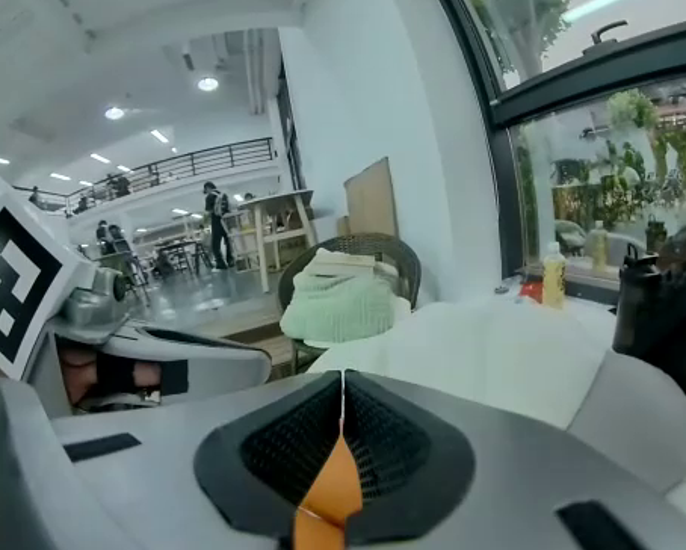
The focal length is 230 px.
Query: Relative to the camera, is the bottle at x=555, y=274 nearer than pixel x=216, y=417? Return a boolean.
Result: False
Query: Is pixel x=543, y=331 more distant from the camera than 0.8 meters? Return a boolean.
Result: False
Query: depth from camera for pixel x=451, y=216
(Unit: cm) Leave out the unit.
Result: 67.9
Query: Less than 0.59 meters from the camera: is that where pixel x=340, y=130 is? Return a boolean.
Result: False
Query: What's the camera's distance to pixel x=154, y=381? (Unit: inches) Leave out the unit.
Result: 3.8
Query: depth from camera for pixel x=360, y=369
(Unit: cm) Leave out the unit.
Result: 50.4
